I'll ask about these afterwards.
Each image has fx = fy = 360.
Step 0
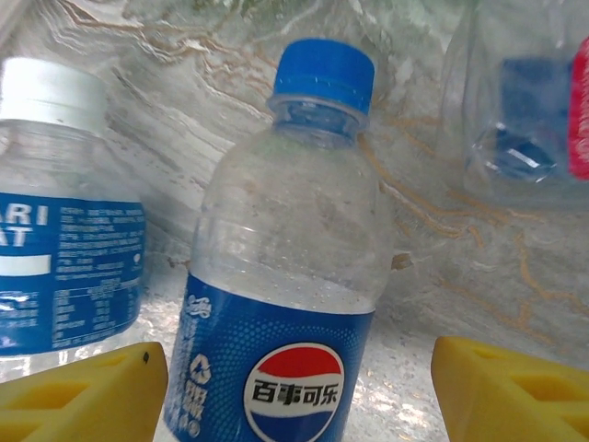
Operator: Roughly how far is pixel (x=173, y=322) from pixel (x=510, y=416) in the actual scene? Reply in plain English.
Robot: Close to 12.7 centimetres.
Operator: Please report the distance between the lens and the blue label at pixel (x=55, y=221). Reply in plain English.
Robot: Close to 10.2 centimetres.
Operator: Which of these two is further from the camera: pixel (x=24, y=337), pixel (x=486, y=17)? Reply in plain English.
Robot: The more distant is pixel (x=486, y=17).
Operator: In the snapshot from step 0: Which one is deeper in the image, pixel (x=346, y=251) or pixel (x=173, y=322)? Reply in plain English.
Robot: Pixel (x=173, y=322) is the more distant one.
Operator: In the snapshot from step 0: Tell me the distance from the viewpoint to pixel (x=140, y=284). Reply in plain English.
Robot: Estimated at 13.4 centimetres.
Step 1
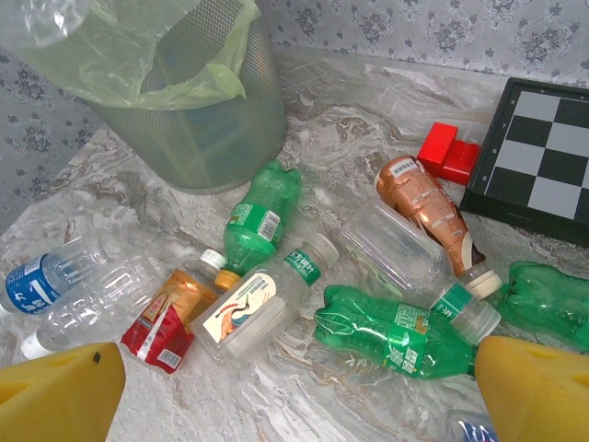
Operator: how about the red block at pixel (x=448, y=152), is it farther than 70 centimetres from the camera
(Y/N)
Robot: N
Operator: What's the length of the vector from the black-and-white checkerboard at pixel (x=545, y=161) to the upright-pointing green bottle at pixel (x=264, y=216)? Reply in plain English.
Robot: About 30.3 centimetres.
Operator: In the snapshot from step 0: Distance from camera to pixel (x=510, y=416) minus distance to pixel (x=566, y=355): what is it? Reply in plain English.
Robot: Looks like -6.1 centimetres.
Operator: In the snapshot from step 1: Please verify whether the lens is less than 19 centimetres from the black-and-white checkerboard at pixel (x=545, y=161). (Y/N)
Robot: N
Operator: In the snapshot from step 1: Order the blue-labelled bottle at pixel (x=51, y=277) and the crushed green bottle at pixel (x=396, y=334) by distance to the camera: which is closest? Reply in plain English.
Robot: It's the crushed green bottle.
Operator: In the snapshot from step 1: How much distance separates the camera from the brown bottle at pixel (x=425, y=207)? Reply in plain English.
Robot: Approximately 36.0 centimetres.
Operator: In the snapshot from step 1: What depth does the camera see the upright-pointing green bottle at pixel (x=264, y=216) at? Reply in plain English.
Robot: Estimated at 39.3 centimetres.
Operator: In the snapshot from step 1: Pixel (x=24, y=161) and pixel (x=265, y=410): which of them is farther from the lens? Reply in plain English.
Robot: Pixel (x=24, y=161).
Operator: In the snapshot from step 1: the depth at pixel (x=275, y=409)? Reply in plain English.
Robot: Depth: 34.6 centimetres.
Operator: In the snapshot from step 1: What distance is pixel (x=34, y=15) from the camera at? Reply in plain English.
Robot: Depth: 25.6 centimetres.
